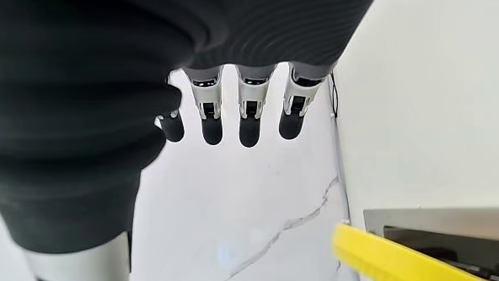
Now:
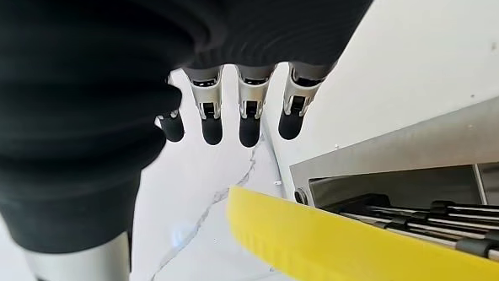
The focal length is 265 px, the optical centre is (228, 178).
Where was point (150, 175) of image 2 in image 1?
[233, 196]
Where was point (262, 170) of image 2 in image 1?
[334, 208]
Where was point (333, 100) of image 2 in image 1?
[417, 164]
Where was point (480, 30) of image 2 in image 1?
out of view
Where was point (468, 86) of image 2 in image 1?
out of view
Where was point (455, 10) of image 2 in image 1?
out of view
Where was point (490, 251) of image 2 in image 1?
out of view
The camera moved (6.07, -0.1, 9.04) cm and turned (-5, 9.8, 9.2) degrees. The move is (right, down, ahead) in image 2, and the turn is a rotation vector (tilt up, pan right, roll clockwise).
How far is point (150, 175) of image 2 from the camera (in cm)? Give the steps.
Same point in image 1: (233, 196)
Lens distortion: small
Without the rotation = (233, 196) rotated by (5, -9.8, -9.2) degrees = (189, 176)
Shift in x = 189 − 150 = 39 px
Pixels from centre = 189 − 228 = -39 px
Depth = (focal length × move right − pixels from centre × move ahead) / shift = (265 × 6.07 − (-39) × 9.04) / 39 = (1608.55 − (-352.56)) / 39 = 1961.11 / 39 = 50.3 cm
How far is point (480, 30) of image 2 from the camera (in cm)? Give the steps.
Same point in image 1: out of view, so can't triangulate
Depth by eye ≈ 11.6 cm
